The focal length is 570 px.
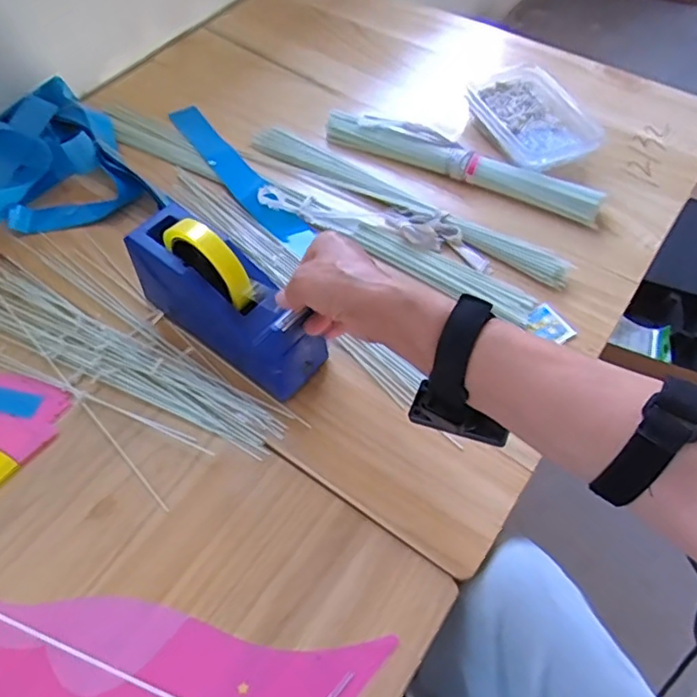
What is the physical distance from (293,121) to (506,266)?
366 mm

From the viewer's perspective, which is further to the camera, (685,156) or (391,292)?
(685,156)

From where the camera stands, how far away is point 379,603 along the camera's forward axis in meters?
0.460

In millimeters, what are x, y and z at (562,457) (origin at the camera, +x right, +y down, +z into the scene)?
(122, 62, 328)

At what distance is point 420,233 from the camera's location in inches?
25.92

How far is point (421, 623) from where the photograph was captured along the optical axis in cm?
45.1

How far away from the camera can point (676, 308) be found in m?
1.170

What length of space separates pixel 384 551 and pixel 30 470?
32.4 cm

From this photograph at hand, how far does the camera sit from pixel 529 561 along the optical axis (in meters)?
0.484

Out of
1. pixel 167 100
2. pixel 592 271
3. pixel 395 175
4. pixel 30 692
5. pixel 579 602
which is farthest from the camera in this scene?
pixel 167 100

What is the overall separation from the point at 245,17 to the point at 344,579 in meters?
0.883

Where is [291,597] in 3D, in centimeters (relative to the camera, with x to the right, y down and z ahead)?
(-4.6, 20.2, 46.6)

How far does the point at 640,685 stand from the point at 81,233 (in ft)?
2.297

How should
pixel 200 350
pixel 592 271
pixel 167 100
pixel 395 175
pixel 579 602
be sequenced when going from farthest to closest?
pixel 167 100, pixel 395 175, pixel 592 271, pixel 200 350, pixel 579 602

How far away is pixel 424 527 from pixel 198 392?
245 mm

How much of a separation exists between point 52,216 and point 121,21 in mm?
371

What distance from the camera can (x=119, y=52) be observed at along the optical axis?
0.873 metres

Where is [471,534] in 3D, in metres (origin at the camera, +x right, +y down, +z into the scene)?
(0.104, 0.157, 0.484)

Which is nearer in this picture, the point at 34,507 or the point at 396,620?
the point at 396,620

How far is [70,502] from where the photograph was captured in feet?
1.643

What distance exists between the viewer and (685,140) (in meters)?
0.757

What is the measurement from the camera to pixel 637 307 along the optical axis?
3.856 feet
